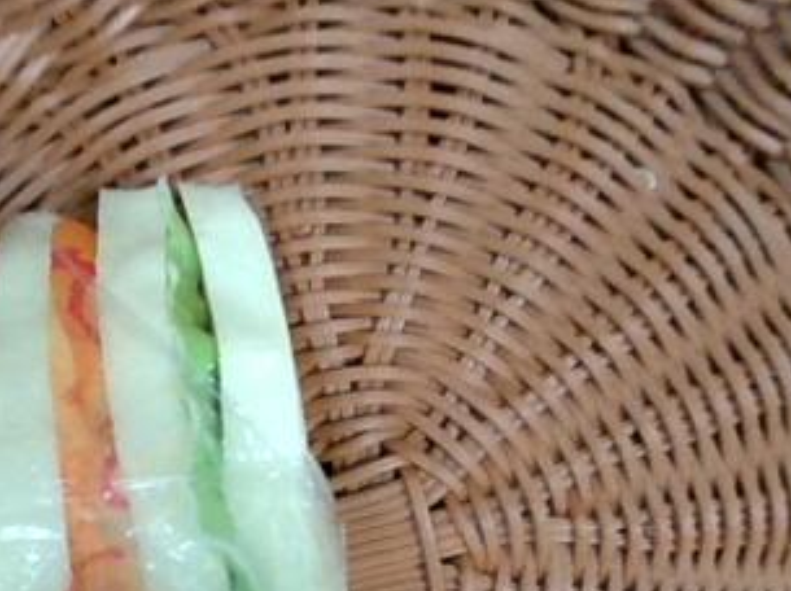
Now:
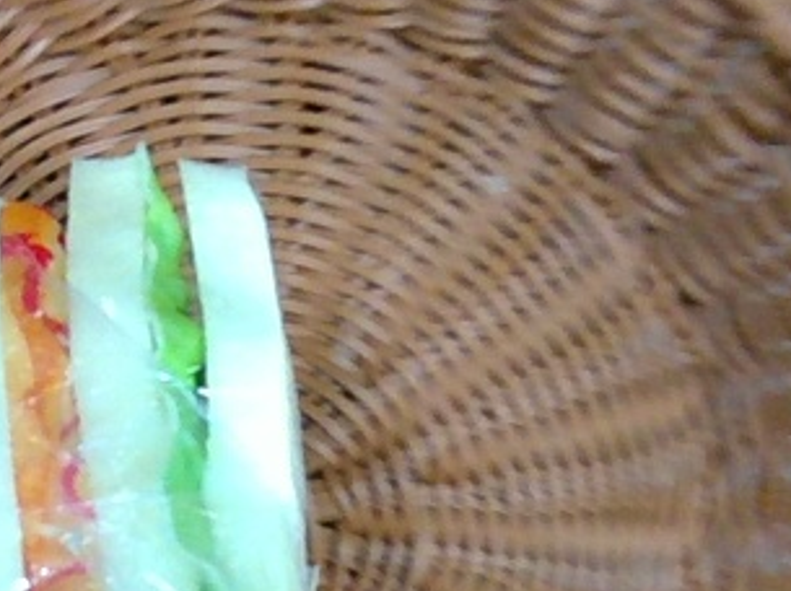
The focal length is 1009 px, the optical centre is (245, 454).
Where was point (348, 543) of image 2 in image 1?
[473, 582]
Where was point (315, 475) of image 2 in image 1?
[436, 503]
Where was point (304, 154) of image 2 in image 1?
[433, 141]
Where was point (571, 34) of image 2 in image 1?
[748, 5]
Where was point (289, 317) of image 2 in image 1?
[396, 329]
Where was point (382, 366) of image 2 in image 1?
[517, 384]
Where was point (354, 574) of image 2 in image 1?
out of view
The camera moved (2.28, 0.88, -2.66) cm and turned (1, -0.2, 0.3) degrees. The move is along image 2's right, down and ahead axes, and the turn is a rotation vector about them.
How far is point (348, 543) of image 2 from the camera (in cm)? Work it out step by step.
In image 1: (473, 582)
Lens distortion: small
Without the rotation = (473, 582) rotated by (-1, 0.2, -0.3) degrees = (478, 599)
Shift in x = 478 − 348 = 130 px
Pixels from centre = 478 − 245 = 233 px
Depth = (focal length × move right − pixels from centre × move ahead) ÷ shift = (1009 × 2.28 − 233 × (-2.66)) ÷ 130 = (2300.52 − (-619.78)) ÷ 130 = 2920.3 ÷ 130 = 22.5 cm
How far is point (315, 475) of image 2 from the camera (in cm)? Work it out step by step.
In image 1: (436, 503)
Lens distortion: small
Without the rotation = (436, 503) rotated by (-1, 0.2, -0.3) degrees = (440, 520)
Shift in x = 440 − 315 = 125 px
Pixels from centre = 440 − 245 = 195 px
Depth = (focal length × move right − pixels from centre × move ahead) ÷ shift = (1009 × 2.28 − 195 × (-2.66)) ÷ 125 = (2300.52 − (-518.7)) ÷ 125 = 2819.22 ÷ 125 = 22.6 cm
